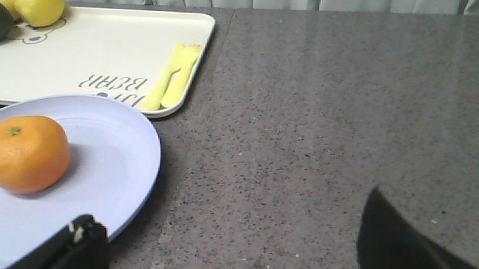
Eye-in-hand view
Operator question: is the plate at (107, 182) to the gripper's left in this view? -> yes
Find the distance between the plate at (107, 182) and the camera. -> 37.4 cm
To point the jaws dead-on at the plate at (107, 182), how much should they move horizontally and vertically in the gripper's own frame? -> left by 11.4 cm / down by 10.6 cm
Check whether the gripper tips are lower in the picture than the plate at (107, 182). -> yes
